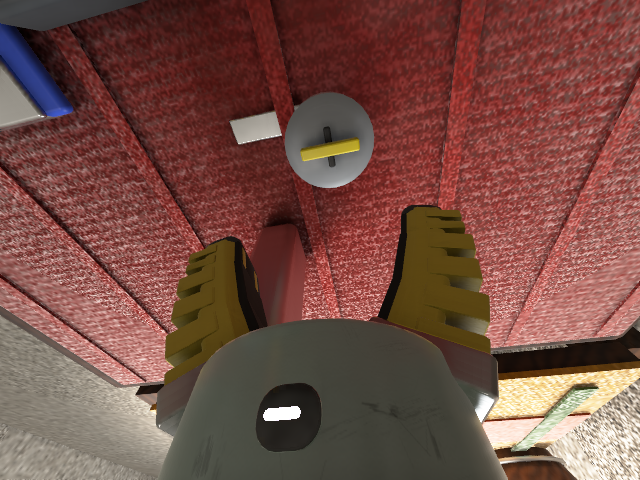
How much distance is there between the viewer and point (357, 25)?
204 millimetres

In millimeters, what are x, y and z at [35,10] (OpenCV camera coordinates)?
(-211, -170, 167)

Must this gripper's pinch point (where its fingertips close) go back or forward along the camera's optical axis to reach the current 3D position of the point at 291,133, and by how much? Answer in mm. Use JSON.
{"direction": "forward", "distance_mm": 76}

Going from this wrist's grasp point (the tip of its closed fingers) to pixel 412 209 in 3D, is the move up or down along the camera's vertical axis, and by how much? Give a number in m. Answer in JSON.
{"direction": "up", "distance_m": 0.021}

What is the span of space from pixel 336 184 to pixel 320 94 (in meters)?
0.076

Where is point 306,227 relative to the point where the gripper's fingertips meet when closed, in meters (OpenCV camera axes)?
(-0.021, -0.025, 0.202)

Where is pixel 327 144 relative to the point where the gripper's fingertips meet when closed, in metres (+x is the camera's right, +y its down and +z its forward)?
(0.005, -0.086, 0.069)

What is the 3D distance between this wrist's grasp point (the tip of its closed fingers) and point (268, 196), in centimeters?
20.5

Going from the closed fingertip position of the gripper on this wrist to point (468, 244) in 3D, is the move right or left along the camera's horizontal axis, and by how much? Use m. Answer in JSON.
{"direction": "right", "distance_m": 0.050}

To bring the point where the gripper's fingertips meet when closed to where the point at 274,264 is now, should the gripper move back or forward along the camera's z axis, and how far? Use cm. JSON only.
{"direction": "forward", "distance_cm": 12.6}

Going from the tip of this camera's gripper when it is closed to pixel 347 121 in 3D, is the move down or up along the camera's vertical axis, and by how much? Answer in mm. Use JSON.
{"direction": "up", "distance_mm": 106}

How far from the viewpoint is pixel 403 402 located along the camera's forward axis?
3.5cm

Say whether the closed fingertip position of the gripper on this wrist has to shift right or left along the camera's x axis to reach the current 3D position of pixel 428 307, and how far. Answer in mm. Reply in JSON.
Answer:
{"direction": "right", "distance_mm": 29}

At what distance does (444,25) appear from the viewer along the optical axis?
204mm

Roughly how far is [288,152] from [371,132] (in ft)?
0.246

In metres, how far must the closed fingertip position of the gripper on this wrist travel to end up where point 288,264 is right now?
0.136

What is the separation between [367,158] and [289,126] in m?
0.075

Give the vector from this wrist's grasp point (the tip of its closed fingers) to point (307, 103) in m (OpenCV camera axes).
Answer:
(-0.012, -0.118, 0.065)

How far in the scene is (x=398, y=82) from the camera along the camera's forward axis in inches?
9.00

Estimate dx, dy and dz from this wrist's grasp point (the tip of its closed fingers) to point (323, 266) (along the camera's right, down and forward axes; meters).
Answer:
(0.004, 0.036, 0.244)
